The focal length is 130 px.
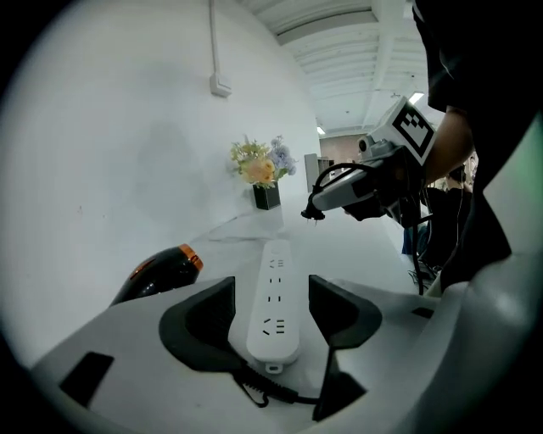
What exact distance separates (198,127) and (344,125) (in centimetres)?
604.0

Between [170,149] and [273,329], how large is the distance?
50.1cm

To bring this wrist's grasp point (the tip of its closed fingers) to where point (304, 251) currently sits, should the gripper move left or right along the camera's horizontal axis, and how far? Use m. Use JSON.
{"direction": "right", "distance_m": 0.066}

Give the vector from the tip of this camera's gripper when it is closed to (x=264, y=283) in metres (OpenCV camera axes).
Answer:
(-0.020, 0.046, 0.064)

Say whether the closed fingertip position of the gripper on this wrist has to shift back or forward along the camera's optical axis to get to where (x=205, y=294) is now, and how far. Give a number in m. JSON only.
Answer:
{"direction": "back", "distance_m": 0.050}

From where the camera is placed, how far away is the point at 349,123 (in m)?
3.937

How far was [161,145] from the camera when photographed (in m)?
0.285

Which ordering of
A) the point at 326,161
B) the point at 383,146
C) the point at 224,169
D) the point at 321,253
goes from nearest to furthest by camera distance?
the point at 383,146, the point at 321,253, the point at 224,169, the point at 326,161

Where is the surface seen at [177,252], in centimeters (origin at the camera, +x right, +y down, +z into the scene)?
(-15.5, 6.0, 17.7)

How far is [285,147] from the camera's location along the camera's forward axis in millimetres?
489

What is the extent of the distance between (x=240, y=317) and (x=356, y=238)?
1.030ft

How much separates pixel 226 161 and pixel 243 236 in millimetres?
337

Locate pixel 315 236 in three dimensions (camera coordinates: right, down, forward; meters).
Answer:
(0.117, 0.058, 0.336)

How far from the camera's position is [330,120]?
3.841 metres

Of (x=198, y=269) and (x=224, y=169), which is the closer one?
(x=198, y=269)

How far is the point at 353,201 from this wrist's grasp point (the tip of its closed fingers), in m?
0.122

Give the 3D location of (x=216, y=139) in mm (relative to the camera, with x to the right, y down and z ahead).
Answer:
(-225, -311, 449)

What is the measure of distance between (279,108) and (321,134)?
195.04 inches

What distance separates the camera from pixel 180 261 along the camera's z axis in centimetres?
17.1

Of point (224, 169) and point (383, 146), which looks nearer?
point (383, 146)

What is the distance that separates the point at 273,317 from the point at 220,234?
358 millimetres

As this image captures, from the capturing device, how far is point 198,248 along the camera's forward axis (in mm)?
352

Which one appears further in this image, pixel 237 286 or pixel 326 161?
pixel 326 161

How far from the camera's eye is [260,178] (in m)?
0.414

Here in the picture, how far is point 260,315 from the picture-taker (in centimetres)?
12.7

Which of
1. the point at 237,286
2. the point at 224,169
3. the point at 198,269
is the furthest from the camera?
the point at 224,169

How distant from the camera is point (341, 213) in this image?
18.00 inches
